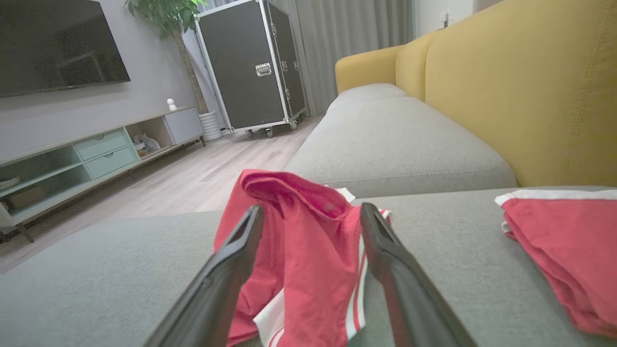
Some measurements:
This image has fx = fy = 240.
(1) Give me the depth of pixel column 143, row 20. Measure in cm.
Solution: Looks like 255.4 cm.
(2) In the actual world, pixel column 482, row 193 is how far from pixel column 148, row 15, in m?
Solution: It comes to 3.600 m.
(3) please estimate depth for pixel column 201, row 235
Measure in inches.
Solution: About 14.2 in from the camera.
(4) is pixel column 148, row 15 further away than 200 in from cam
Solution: no
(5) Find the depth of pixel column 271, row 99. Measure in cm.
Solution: Roughly 246.5 cm.
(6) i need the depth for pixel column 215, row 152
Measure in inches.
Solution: Close to 101.2 in.
